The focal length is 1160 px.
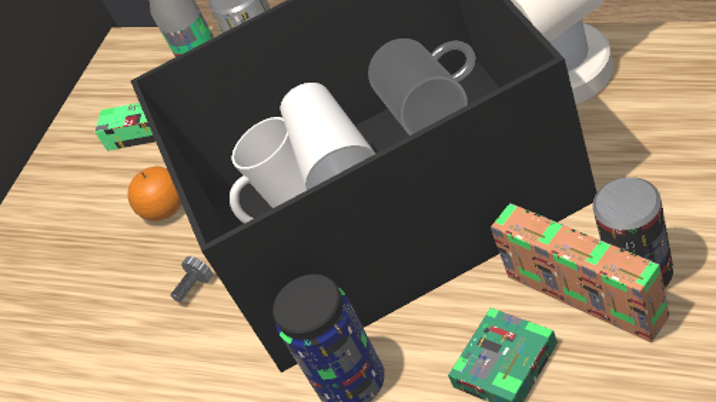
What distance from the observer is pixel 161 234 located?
1.463 m

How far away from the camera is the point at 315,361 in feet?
3.718

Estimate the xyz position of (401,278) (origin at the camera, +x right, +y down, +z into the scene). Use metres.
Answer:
(0.047, 0.083, 1.245)

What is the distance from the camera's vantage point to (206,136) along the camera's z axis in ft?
4.598

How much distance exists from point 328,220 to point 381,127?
0.340 m

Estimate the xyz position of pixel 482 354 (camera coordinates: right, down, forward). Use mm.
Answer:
(126, 155, 1173)

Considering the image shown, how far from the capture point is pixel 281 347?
1.241 metres

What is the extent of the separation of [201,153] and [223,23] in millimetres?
234

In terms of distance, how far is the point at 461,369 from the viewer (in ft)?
3.836

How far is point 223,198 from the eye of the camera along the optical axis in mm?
1467

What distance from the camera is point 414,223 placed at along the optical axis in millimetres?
1197

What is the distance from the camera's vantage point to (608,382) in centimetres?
113.8

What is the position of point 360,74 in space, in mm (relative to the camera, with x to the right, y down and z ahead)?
(3, -157, 1430)

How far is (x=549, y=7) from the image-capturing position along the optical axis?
4.237 ft
